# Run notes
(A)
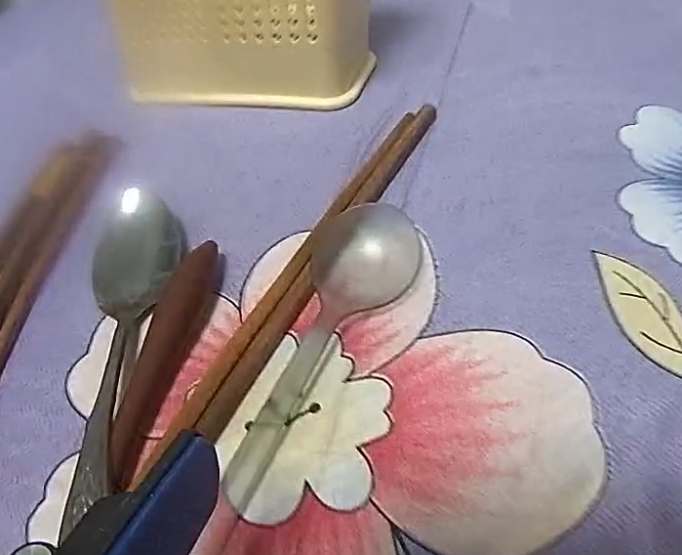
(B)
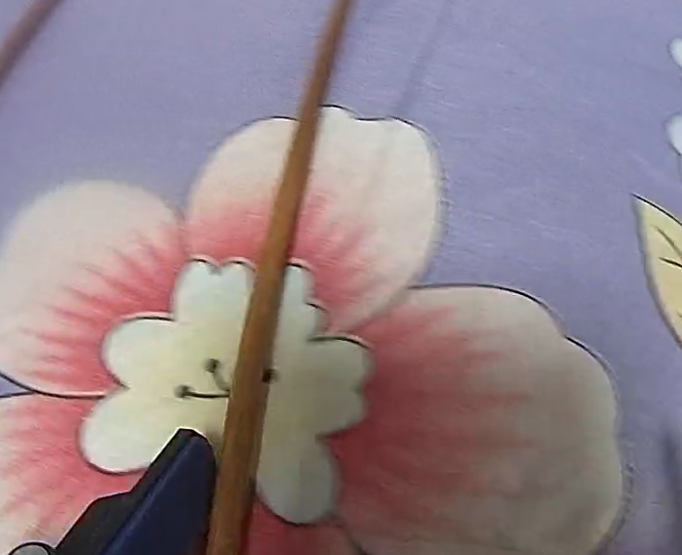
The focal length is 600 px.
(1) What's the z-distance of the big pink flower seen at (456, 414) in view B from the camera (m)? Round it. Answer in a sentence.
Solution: Seen from the camera, the big pink flower seen at (456, 414) in view B lies at a depth of 0.13 meters.
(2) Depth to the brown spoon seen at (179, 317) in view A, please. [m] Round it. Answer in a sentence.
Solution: From where the picture was taken, the brown spoon seen at (179, 317) in view A is about 0.19 meters away.
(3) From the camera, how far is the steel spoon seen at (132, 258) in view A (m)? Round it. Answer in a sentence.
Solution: The steel spoon seen at (132, 258) in view A appears at a camera distance of 0.21 meters.
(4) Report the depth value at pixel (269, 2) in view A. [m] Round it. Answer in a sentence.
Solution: The camera is separated from pixel (269, 2) in view A by 0.25 meters.
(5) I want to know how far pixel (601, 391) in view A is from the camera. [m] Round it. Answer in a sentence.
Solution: The range from the camera to pixel (601, 391) in view A is 0.16 meters.
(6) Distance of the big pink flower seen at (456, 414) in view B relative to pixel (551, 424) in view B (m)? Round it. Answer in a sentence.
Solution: The direct distance between pixel (551, 424) in view B and the big pink flower seen at (456, 414) in view B works out to 0.02 meters.
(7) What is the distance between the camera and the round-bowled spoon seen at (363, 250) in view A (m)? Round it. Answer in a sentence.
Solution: The round-bowled spoon seen at (363, 250) in view A is at a depth of 0.21 meters.
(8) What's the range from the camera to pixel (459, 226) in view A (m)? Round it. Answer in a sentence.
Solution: The distance between the lens and pixel (459, 226) in view A is 0.22 meters.
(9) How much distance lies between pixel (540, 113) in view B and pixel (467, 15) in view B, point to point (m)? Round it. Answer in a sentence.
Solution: The real-world distance between pixel (540, 113) in view B and pixel (467, 15) in view B is approximately 0.05 meters.
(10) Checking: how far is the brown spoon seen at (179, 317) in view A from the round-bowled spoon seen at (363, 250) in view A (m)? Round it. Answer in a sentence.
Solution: In the real scene, the brown spoon seen at (179, 317) in view A and the round-bowled spoon seen at (363, 250) in view A are separated by 0.07 meters, point to point.
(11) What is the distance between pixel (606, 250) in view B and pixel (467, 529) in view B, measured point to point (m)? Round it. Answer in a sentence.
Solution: Measured in 3D, the distance from pixel (606, 250) in view B to pixel (467, 529) in view B is 0.08 meters.
